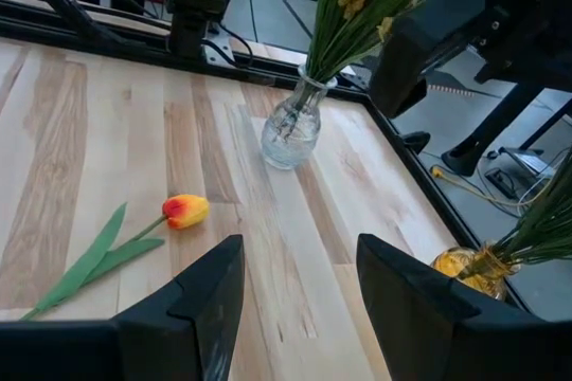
To center the leaf near (64, 290) on the gripper's axis, what sideways and vertical motion is required, in centimeters?
That's 17.7 cm to the left and 11.6 cm down.

Tell me which way, left or right, the TCP should go for the orange-yellow tulip.
I'm going with left.

how far forward must the claw go to be level with the leaf near (64, 290)
(Unit: centimeters)
13.2 cm in the pointing direction.

